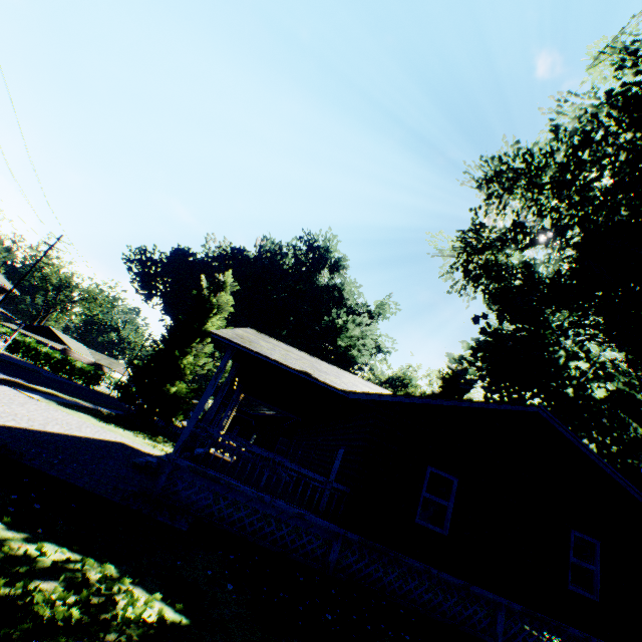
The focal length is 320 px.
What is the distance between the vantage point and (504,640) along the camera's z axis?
873cm

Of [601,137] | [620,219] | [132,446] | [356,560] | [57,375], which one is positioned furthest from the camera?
[57,375]

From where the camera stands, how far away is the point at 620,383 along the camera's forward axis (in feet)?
42.8

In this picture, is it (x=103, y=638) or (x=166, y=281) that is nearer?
(x=103, y=638)

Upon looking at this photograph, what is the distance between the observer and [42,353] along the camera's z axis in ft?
165

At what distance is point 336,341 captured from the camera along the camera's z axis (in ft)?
165

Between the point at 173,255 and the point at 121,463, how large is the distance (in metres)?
42.7

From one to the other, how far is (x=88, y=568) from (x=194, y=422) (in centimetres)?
482

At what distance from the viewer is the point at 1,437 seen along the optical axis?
7875 millimetres

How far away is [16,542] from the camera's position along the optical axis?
4.12 metres

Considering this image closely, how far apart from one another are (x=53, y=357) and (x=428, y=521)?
190 feet

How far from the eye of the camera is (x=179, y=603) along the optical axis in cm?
416

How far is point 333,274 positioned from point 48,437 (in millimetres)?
48383

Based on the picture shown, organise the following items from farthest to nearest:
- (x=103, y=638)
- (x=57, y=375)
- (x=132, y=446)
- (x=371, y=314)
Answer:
(x=371, y=314), (x=57, y=375), (x=132, y=446), (x=103, y=638)

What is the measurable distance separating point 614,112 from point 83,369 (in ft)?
217

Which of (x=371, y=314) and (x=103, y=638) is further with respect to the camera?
(x=371, y=314)

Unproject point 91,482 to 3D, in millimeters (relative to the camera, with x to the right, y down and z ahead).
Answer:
(-5381, 3779, 7535)

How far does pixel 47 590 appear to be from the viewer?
352cm

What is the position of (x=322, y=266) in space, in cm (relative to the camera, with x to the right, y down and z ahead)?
(27, -982, 5769)

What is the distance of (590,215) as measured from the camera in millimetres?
16172

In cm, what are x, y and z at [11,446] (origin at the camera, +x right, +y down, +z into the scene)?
(-727, 296, 754)

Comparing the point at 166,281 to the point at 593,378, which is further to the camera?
the point at 166,281

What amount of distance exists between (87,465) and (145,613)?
21.0 feet
